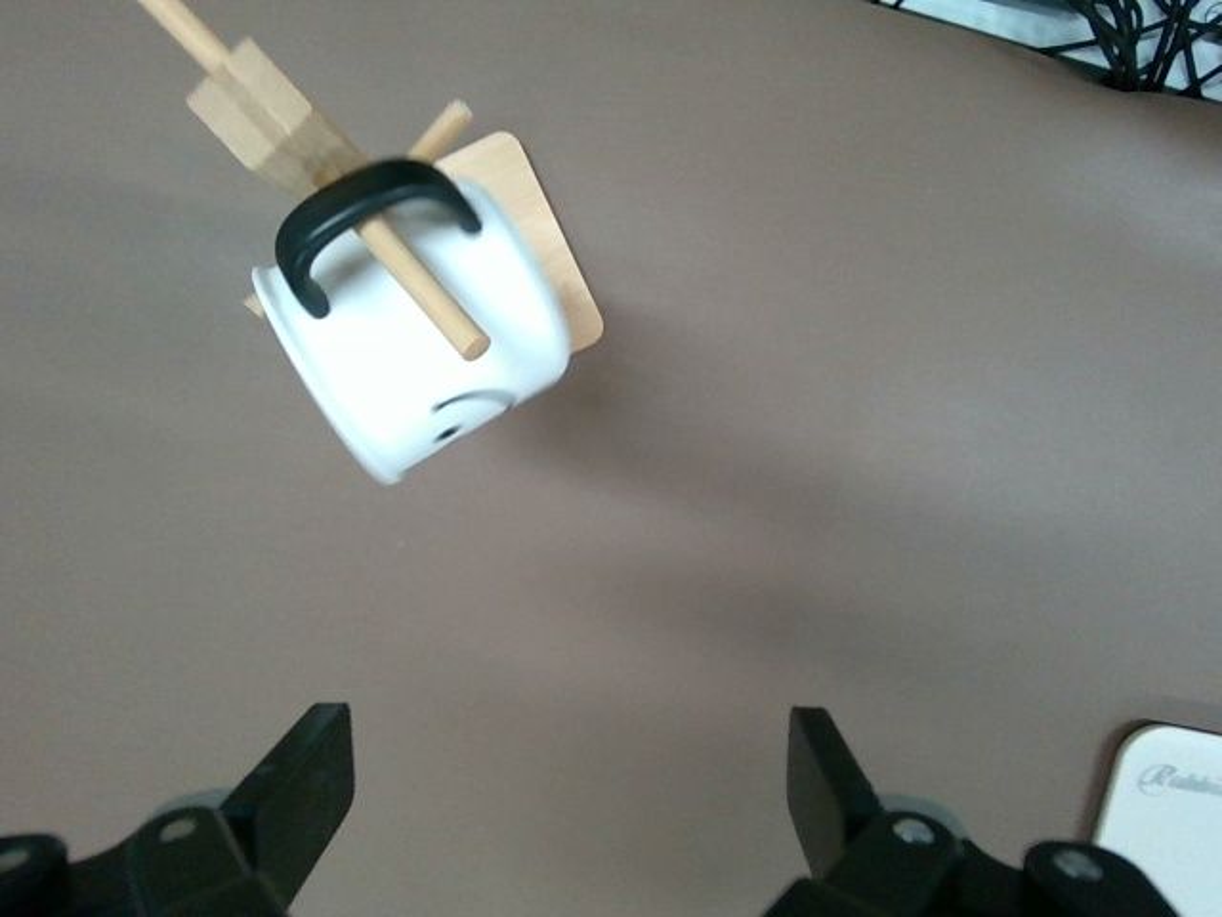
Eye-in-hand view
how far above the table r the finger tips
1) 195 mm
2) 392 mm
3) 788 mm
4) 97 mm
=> 2)
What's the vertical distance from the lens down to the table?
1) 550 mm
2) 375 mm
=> 1)
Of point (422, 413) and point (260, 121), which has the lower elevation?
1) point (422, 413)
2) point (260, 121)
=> 1)
